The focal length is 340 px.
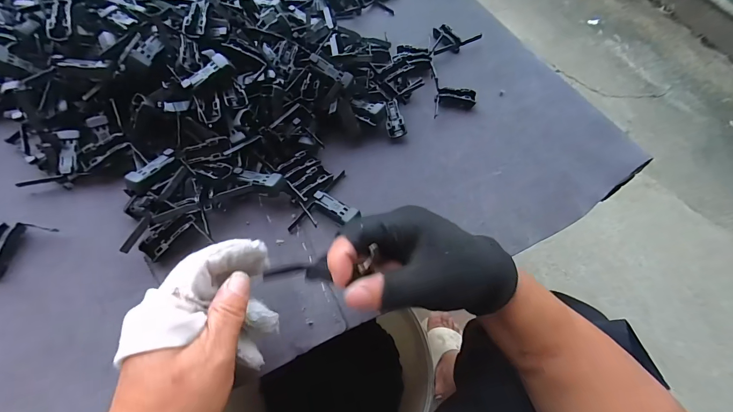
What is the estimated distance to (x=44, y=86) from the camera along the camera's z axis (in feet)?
1.04

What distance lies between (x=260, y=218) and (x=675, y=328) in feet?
3.42

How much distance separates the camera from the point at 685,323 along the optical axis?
84.2 centimetres

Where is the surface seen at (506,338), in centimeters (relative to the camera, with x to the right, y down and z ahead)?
(10.8, 10.2, 26.3)

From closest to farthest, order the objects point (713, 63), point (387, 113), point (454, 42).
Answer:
1. point (387, 113)
2. point (454, 42)
3. point (713, 63)

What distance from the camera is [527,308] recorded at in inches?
9.52

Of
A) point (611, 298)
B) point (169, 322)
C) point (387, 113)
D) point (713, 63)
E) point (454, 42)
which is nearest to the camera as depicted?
point (169, 322)

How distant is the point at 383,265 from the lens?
0.779 ft

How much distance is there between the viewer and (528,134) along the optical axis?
16.10 inches

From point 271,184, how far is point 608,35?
5.456ft

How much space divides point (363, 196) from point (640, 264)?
0.94 metres

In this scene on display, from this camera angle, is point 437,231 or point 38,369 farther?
point 38,369

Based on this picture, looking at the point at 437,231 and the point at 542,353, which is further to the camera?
the point at 542,353

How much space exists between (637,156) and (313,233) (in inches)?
14.87

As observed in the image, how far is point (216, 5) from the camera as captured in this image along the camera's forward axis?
1.141ft

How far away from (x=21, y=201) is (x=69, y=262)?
8.6 cm

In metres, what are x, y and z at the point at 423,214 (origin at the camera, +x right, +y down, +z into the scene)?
(0.038, 0.006, 0.228)

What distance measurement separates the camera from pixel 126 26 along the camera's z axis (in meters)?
0.33

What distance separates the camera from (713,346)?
0.81 meters

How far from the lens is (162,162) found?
1.033 feet

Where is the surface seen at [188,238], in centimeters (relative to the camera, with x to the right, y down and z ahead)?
(-15.5, 2.8, 29.6)

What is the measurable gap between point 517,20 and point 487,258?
1396 millimetres

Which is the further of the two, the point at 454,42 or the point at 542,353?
the point at 454,42
